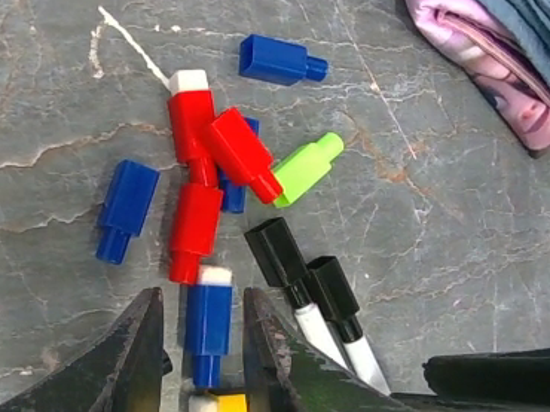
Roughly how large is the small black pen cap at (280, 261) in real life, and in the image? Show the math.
Physical span ≈ 3.4 cm
Edges: (261, 223), (302, 305)
Span in pixels = √((302 − 261)² + (305 − 223)²) = 92 px
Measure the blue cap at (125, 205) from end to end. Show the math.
Physical span ≈ 3.4 cm
Edges: (107, 262), (140, 163)
Span in pixels = √((140 − 107)² + (262 − 163)²) = 104 px
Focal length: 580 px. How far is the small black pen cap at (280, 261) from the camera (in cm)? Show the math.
Distance = focal length × physical span ÷ span in pixels = 580 × 3.4 ÷ 92 = 21.4 cm
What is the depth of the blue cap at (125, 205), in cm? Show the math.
Distance = focal length × physical span ÷ span in pixels = 580 × 3.4 ÷ 104 = 19.0 cm
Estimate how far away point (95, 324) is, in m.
0.191
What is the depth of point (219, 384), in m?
0.206
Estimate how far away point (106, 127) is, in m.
0.196
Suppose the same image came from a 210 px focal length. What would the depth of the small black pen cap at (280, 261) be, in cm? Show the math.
Distance = focal length × physical span ÷ span in pixels = 210 × 3.4 ÷ 92 = 7.8 cm
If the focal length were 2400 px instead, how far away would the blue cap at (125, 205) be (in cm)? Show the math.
Distance = focal length × physical span ÷ span in pixels = 2400 × 3.4 ÷ 104 = 78.5 cm
